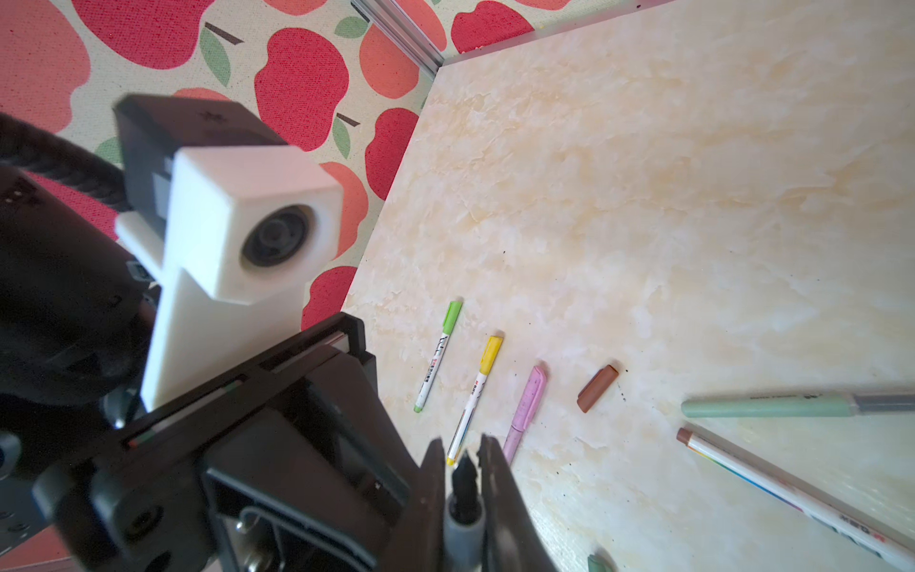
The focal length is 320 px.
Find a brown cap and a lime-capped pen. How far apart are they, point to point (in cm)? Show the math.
Brown cap: pixel (605, 376), depth ≈ 26.5 cm
Lime-capped pen: pixel (455, 304), depth ≈ 40.7 cm
Gap in the image plane ≈ 13.3 cm
Depth gap = 40.7 − 26.5 = 14.2 cm
Straight-line distance = √(gap in the image plane² + depth gap²) = √(13.3² + 14.2²) = 19.5 cm
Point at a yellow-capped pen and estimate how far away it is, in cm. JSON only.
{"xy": [493, 344], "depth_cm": 34.9}
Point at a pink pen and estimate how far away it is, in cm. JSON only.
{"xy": [535, 386], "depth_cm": 30.2}
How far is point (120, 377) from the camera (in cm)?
13.6
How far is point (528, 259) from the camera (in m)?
0.361
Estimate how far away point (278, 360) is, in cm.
12.3
